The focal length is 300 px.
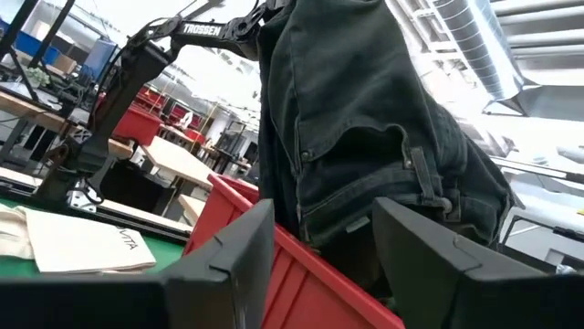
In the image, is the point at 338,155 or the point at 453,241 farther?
the point at 338,155

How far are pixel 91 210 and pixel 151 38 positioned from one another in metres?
0.403

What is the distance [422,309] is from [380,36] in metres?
0.362

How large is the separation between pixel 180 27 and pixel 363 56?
0.369 m

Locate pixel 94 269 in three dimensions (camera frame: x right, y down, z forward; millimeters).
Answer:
(-314, 165, 468)

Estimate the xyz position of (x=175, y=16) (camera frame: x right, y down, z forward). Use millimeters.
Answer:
(-215, -276, 548)

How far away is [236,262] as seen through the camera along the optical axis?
62 mm

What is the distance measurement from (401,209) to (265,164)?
36.1 centimetres

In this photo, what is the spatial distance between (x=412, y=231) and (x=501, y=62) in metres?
3.083

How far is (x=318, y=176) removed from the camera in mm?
352

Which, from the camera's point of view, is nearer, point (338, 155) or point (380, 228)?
point (380, 228)

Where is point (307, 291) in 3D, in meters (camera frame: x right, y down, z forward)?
(0.019, 0.142, 0.333)

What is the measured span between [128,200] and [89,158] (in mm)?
2214

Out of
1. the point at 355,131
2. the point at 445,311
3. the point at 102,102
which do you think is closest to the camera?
the point at 445,311

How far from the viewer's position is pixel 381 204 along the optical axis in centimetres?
9.7

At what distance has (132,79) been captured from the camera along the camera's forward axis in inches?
22.61

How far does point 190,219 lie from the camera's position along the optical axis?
3.565 ft

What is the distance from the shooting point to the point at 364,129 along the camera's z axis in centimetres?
33.0

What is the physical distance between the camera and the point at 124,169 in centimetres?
258.0

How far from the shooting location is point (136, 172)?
2.670m

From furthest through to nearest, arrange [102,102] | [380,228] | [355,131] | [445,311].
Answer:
[102,102]
[355,131]
[380,228]
[445,311]

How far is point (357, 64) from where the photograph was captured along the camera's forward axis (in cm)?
36.6

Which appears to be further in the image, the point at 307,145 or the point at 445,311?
the point at 307,145
